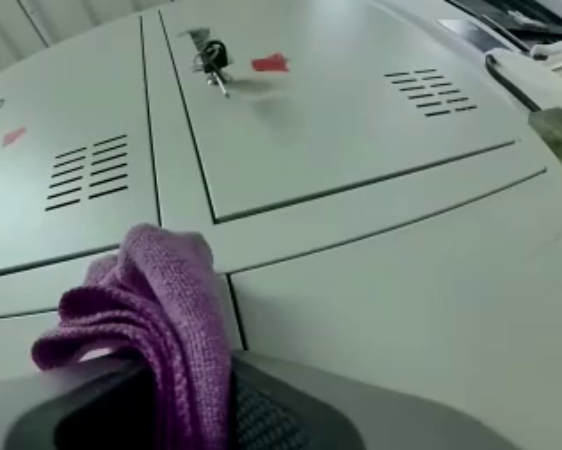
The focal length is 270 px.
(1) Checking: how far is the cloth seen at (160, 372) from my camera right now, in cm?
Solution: 7.6
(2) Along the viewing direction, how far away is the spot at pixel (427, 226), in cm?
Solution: 15.9
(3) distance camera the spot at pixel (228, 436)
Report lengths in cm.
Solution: 7.8
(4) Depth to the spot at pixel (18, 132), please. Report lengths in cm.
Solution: 18.0
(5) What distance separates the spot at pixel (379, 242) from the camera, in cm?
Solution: 15.2
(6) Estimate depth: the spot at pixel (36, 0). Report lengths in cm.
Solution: 70.2
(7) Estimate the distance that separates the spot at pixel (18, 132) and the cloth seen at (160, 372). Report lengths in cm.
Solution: 29.0
